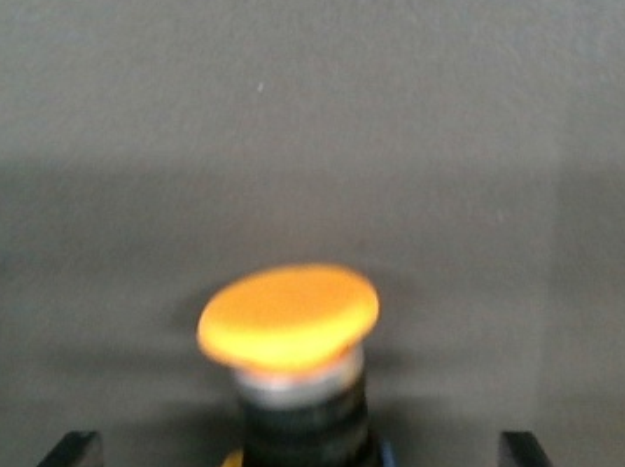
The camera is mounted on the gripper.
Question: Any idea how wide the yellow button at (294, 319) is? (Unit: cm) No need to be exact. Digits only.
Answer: 4

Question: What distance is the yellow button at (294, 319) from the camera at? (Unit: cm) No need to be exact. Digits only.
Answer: 15

